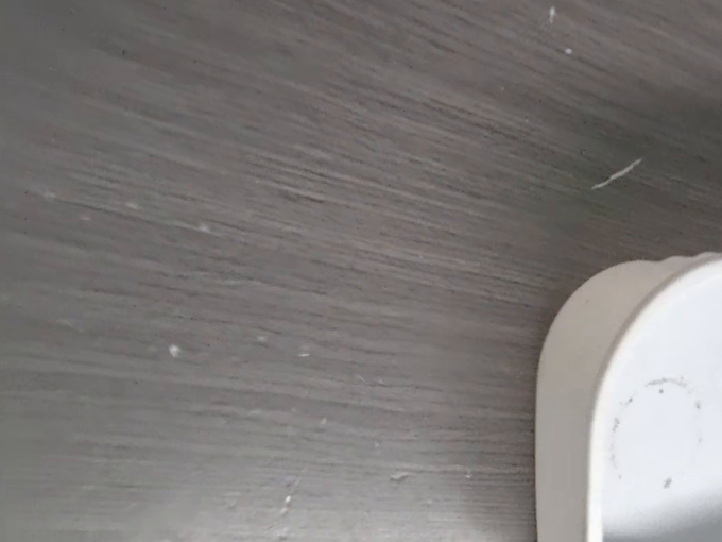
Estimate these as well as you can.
estimated depth of the spot at pixel (219, 518) (inches): 9.2
proximity winner the spot at pixel (154, 75) vs the spot at pixel (646, 397): spot at pixel (154, 75)
distance from camera to the spot at pixel (510, 372) (inches): 9.9
